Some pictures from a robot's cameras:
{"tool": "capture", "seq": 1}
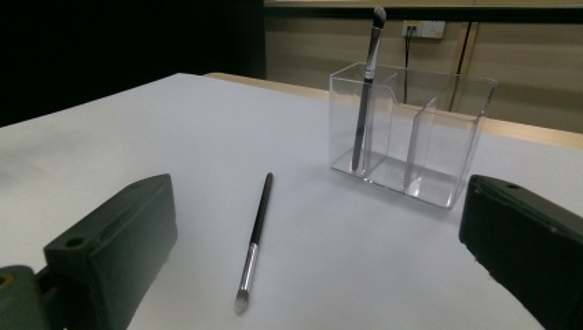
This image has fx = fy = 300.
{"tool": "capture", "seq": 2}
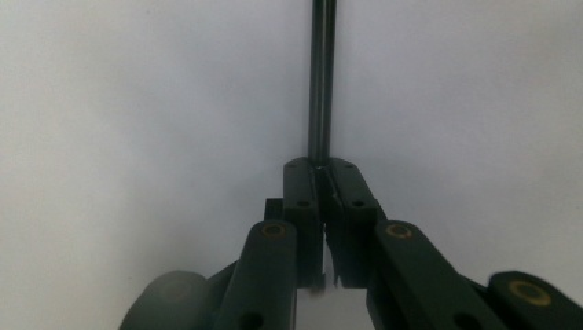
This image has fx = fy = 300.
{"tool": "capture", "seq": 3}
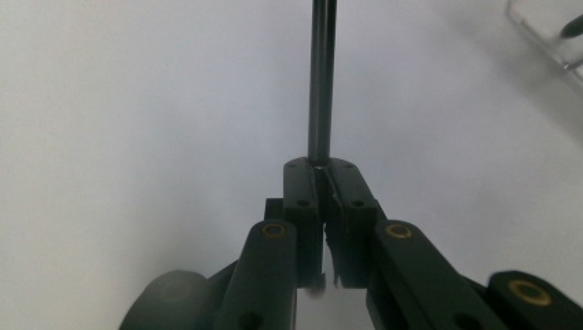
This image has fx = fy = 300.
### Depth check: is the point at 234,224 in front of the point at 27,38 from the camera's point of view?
Yes

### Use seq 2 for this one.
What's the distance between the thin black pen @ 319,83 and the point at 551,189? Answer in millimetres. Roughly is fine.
90 millimetres

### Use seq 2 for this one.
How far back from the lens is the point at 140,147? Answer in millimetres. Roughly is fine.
110 millimetres

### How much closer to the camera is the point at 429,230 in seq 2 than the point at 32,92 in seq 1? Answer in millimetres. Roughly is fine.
698 millimetres

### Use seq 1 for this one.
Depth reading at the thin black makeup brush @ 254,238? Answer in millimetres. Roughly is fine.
237 millimetres

